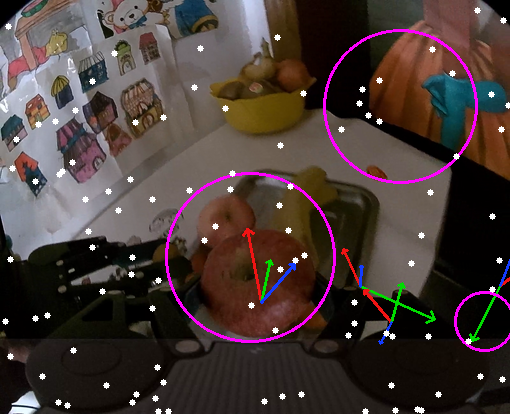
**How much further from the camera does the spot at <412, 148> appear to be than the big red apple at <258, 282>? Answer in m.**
0.287 meters

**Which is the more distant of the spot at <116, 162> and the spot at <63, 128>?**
The spot at <116, 162>

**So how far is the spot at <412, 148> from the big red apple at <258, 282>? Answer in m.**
0.468 meters

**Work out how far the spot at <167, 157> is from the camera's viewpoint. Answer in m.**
0.464 meters

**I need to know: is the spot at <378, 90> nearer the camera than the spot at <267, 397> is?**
No

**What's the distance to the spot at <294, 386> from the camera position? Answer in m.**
0.040 meters

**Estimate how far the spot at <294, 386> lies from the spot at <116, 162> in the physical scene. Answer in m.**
0.444 meters

